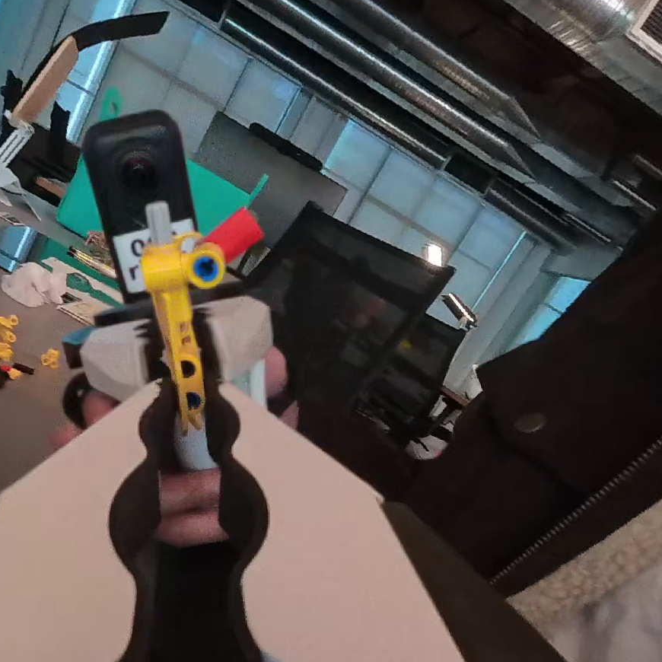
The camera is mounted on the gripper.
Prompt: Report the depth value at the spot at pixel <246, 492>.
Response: ~10 centimetres

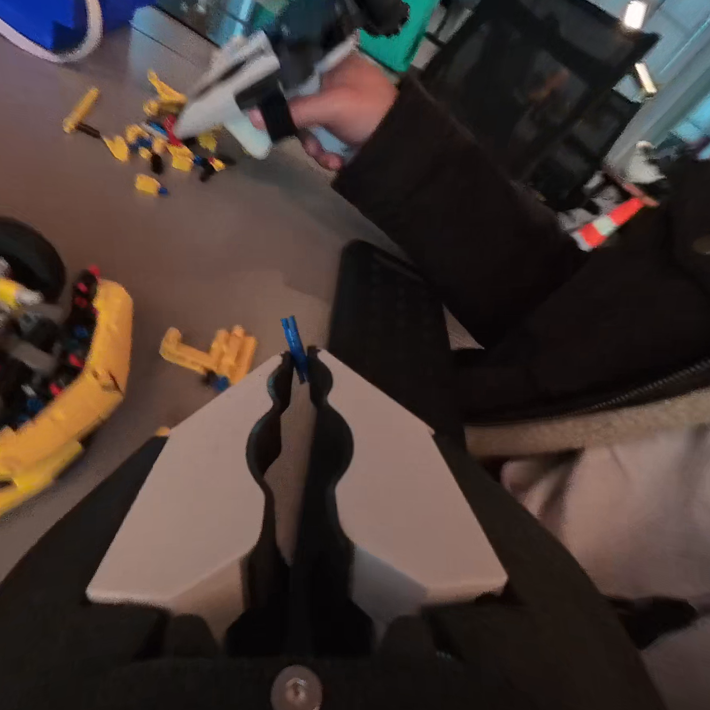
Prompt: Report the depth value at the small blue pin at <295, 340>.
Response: ~14 centimetres

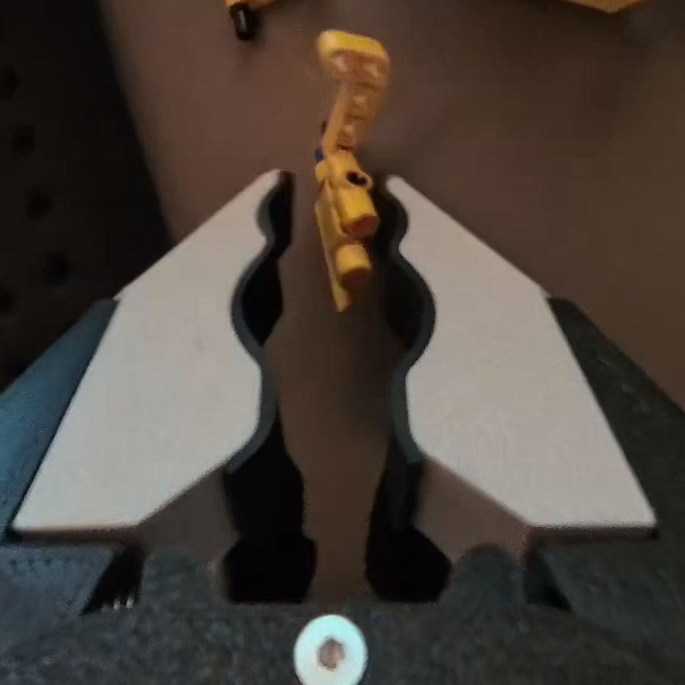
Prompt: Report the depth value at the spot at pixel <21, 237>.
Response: ~18 centimetres

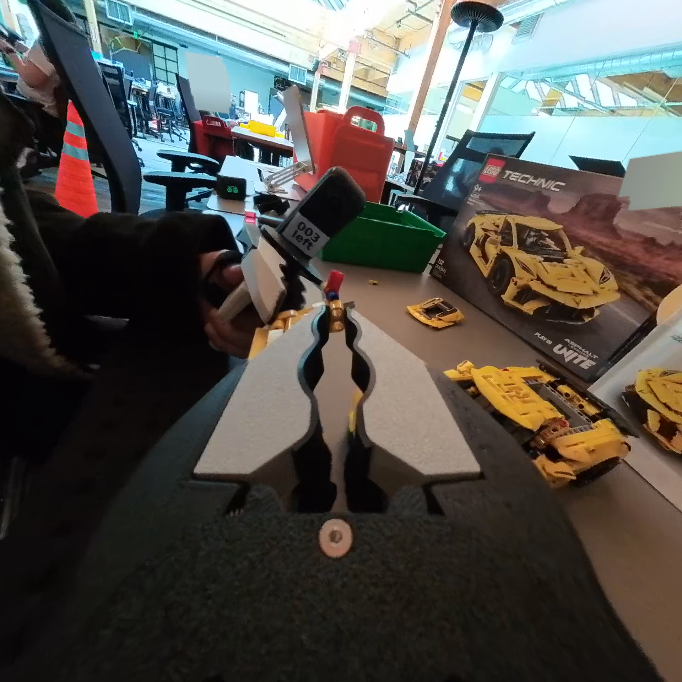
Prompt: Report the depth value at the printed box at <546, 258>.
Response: ~48 centimetres

